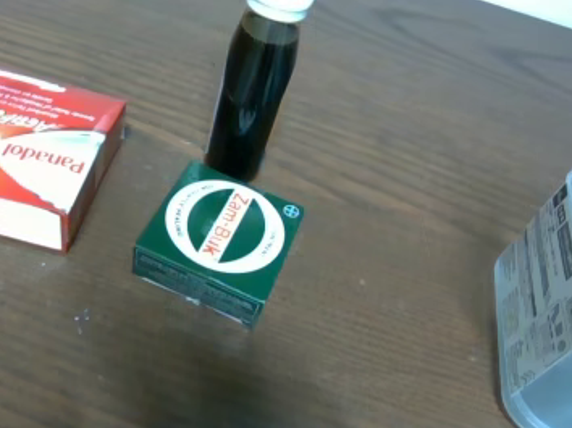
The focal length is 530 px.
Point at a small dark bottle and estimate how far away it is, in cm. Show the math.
Position in the image: (265, 44)
Edges: (225, 74), (284, 91)
Apparent size = sqrt((284 - 225)^2 + (91 - 74)^2) = 61 px
Physical size: about 2.9 cm
Distance from the camera = focal length * physical size / apparent size = 530 * 2.9 / 61 = 25.2 cm
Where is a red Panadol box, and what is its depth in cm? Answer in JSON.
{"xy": [10, 167], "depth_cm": 23.4}
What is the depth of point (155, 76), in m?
0.339
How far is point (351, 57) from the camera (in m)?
0.400
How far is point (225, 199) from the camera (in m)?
0.252
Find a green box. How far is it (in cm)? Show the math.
Position in the image: (210, 247)
Edges: (157, 213), (280, 269)
Apparent size = sqrt((280 - 157)^2 + (269 - 213)^2) = 135 px
Physical size: about 6.2 cm
Distance from the camera = focal length * physical size / apparent size = 530 * 6.2 / 135 = 24.3 cm
